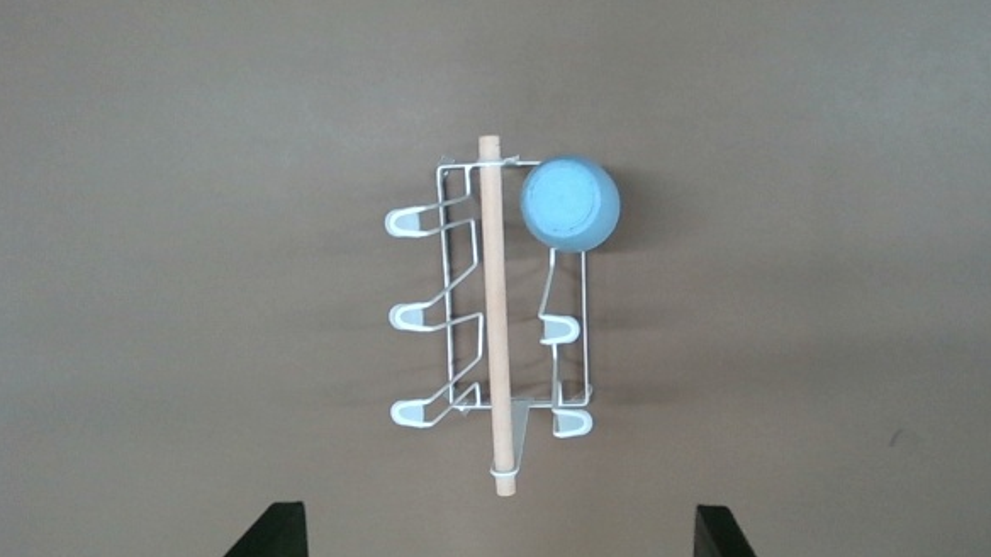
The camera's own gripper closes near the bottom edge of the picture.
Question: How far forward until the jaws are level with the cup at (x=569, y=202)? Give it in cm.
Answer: about 29.1 centimeters

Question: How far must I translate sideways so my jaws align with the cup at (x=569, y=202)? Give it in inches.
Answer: right by 1.1 inches

